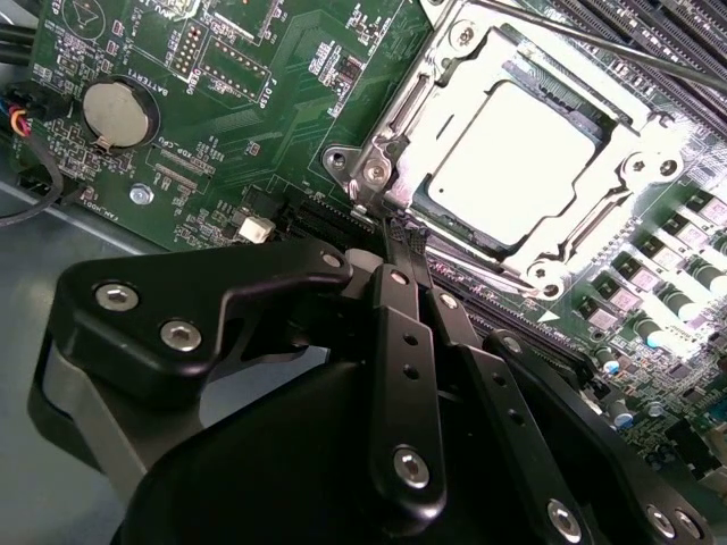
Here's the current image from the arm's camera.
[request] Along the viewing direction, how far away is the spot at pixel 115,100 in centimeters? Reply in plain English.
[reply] It's 13.6 cm away.
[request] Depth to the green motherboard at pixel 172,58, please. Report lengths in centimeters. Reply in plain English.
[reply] I'd say 13.5 cm.
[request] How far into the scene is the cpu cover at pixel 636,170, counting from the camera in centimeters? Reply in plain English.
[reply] Somewhere near 14.2 cm.
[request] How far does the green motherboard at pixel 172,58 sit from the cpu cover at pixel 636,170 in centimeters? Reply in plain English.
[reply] Roughly 14.9 cm.
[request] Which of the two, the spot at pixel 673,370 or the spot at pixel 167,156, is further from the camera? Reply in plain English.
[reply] the spot at pixel 673,370
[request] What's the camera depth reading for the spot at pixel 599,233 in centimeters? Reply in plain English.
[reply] That's 15.7 cm.
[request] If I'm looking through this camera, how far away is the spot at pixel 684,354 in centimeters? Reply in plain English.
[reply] Roughly 18.5 cm from the viewpoint.
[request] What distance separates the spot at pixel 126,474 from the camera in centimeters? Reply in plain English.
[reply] 6.3 cm, roughly.
